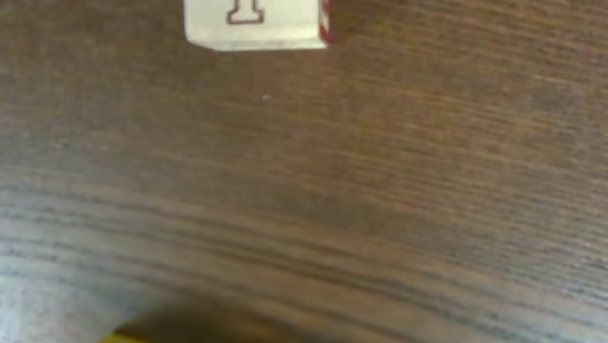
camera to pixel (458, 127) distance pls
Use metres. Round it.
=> Estimated at 0.14 metres.
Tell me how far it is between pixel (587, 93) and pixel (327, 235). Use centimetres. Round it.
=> Looks like 8 centimetres.
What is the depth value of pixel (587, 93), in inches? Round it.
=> I'd say 5 inches.
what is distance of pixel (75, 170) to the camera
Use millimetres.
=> Maybe 159 millimetres.
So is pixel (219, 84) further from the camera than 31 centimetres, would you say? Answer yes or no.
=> no
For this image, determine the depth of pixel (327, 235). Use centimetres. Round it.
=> I'd say 15 centimetres.
